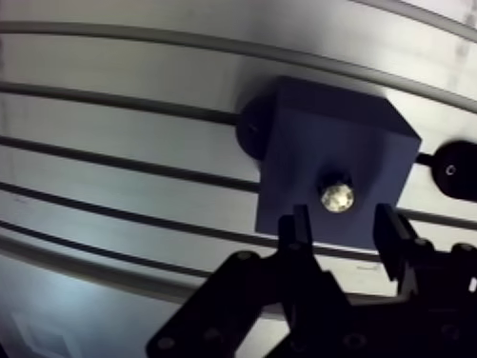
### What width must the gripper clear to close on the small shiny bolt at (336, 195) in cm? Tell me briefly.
Close to 1.7 centimeters.

